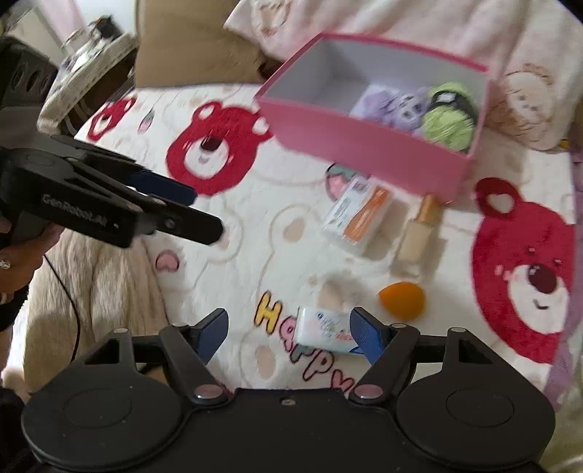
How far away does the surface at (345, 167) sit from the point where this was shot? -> 37.1 centimetres
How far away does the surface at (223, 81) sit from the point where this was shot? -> 52.6 centimetres
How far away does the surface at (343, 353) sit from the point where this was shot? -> 27.9 centimetres
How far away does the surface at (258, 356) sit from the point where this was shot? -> 30.4 centimetres
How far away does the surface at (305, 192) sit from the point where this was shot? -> 37.6 centimetres
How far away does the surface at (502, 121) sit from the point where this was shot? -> 28.8 centimetres
